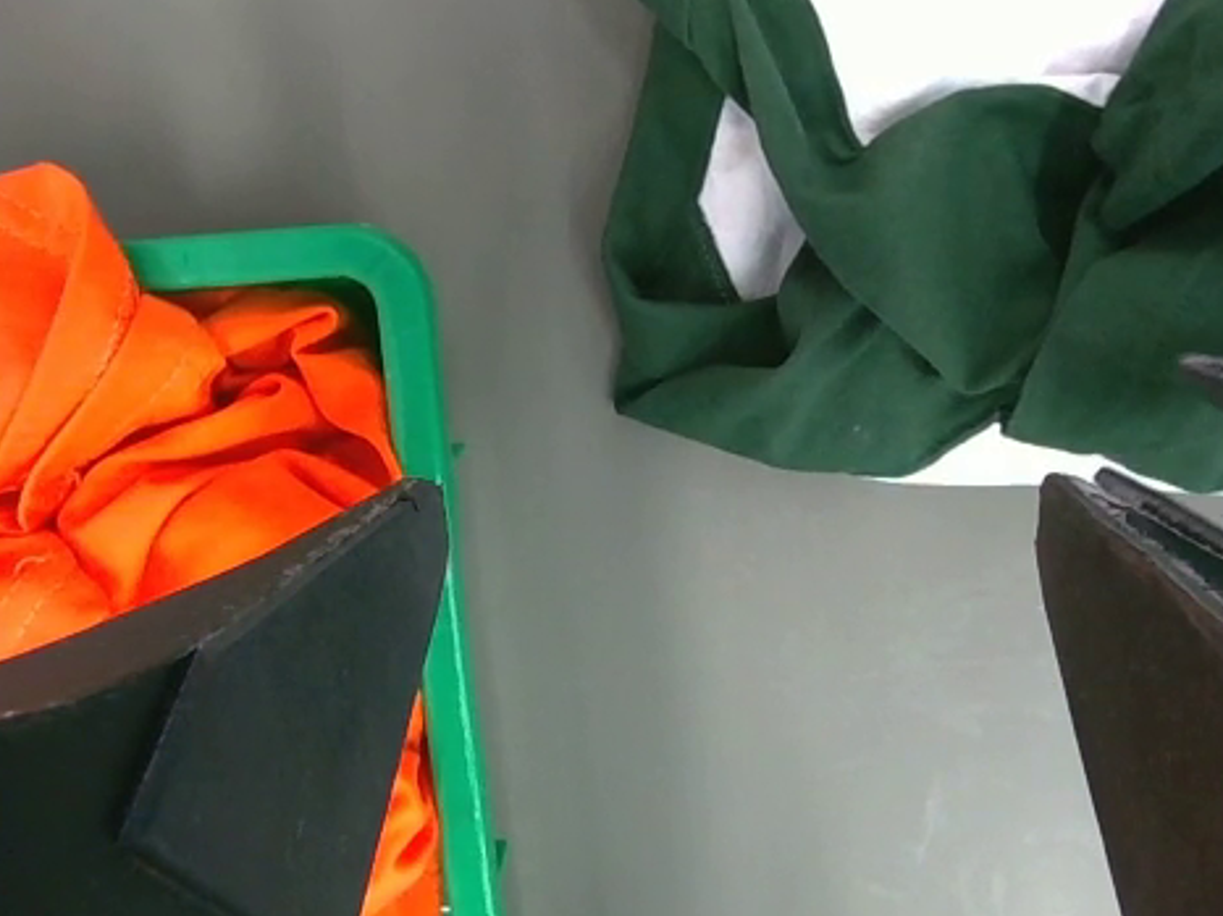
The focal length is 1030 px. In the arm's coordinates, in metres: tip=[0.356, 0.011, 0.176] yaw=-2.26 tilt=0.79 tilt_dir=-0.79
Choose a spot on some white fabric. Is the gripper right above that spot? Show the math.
White fabric: at (935, 3)
Where the gripper would land: (691, 398)
Error right in the picture ≈ 0.063 m
Error up in the picture ≈ 0.104 m
Picture right, in the arm's axes = (cos(yaw), sin(yaw)) = (cos(-2.26), sin(-2.26)) = (-0.636, -0.772)
Picture up, in the arm's axes = (-sin(yaw), cos(yaw)) = (0.772, -0.636)
Move = error right × picture right + error up × picture up = 0.063 × (-0.636, -0.772) + 0.104 × (0.772, -0.636) = (0.040, -0.115) m
Target = tip + move = (0.356, 0.011) + (0.040, -0.115) = (0.396, -0.104) m
Distance to move = √(0.040² + (-0.115)²) = 0.122 m
Lined up (within 0.02 m)? 0.122 ≥ 0.02, so no
